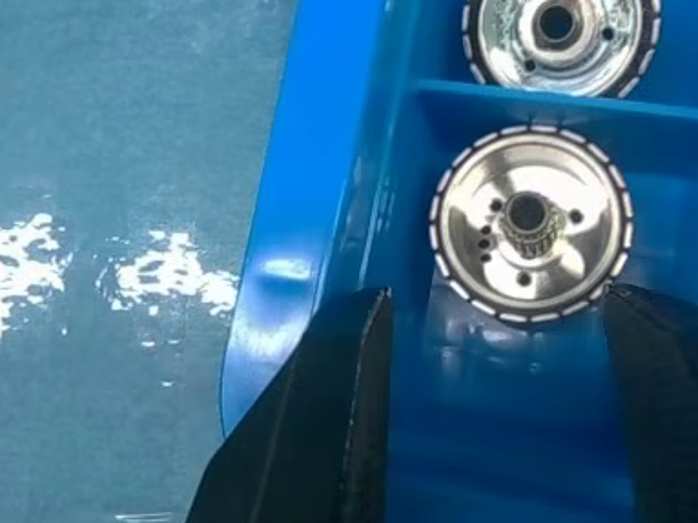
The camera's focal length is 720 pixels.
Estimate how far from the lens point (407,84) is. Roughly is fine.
125 mm.
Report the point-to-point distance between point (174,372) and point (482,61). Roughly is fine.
109 mm.
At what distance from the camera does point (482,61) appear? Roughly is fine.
132 mm.
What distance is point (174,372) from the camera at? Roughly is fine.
184 mm.
